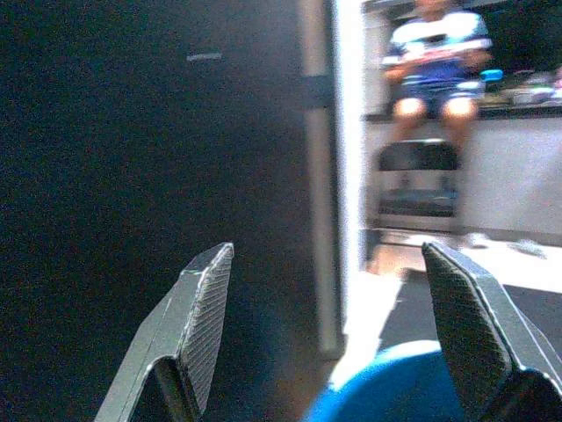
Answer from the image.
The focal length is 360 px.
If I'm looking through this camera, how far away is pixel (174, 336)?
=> It's 7.2 centimetres away.
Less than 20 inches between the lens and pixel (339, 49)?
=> no
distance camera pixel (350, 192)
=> 117.5 centimetres or so.
